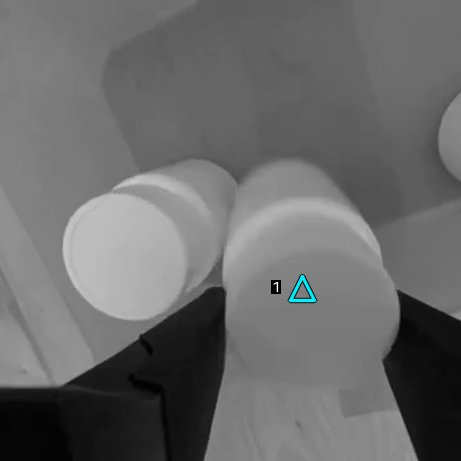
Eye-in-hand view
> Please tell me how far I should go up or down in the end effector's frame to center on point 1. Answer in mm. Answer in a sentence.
In the end effector frame, the vertical misalignment between the approach axis and point 1 is 16 mm up.
